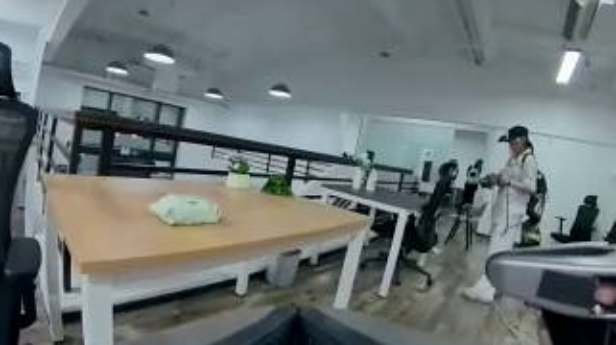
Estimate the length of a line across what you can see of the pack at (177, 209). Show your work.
Actual size ≈ 19.0 cm
Opposite edges: (150, 209), (219, 209)
Apparent size = 219 - 150 = 69 px
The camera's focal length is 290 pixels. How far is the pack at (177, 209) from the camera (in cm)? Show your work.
Distance from the camera = focal length × actual size / apparent size = 290 × 19.0 / 69 = 79.9 cm
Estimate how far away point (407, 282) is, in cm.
249.5
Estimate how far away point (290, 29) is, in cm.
547.9
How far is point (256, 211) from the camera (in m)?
1.073
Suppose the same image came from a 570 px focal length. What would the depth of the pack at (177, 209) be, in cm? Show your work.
Distance from the camera = focal length × actual size / apparent size = 570 × 19.0 / 69 = 157.0 cm
